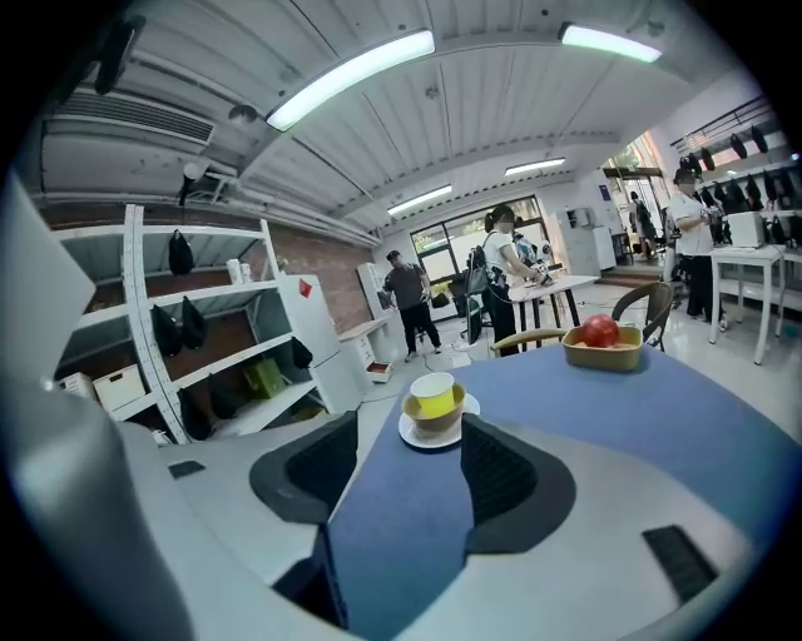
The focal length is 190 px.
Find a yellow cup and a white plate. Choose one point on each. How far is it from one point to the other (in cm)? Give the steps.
Yellow cup: at (432, 391), depth ≈ 32.3 cm
White plate: at (410, 435), depth ≈ 31.6 cm
Difference in the image plane ≈ 9.3 cm
Depth difference = 32.3 - 31.6 = 0.7 cm
Total distance = √(difference in the image plane² + depth difference²) = √(9.3² + 0.7²) = 9.3 cm
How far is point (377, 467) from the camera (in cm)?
27.3
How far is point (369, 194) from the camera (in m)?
2.601
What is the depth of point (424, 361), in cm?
275.4
